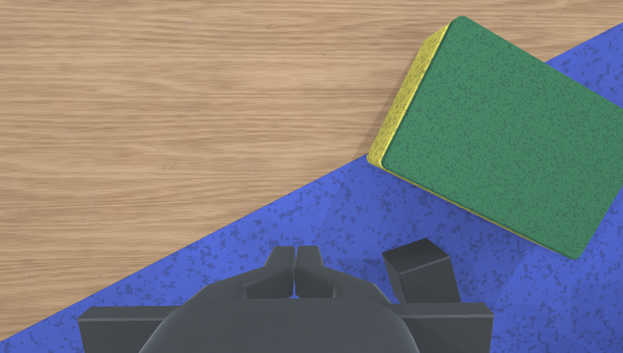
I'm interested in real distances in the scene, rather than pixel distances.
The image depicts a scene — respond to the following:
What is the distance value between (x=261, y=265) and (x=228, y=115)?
0.275ft

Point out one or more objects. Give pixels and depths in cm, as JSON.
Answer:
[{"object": "cube", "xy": [422, 273], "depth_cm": 14.4}, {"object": "sponge", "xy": [505, 138], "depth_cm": 13.2}]

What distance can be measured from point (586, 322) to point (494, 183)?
0.14 metres

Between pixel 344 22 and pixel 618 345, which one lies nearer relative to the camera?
pixel 344 22

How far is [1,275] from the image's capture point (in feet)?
0.52

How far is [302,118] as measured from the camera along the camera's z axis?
158 mm

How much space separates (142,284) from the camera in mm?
162

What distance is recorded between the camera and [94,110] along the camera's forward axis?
0.490 feet

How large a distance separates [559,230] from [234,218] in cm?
16.2

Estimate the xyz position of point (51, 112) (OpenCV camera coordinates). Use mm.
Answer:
(-130, -32, 148)

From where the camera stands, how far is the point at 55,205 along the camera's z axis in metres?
0.15

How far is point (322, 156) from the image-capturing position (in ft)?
0.53

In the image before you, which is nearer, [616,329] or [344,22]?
[344,22]

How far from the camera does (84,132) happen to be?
0.15 metres

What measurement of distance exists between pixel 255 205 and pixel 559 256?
0.607 feet

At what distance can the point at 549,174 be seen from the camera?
13.6cm

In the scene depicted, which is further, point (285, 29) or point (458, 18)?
point (285, 29)

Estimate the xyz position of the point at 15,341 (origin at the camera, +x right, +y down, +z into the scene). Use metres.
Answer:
(-0.162, 0.090, 0.162)
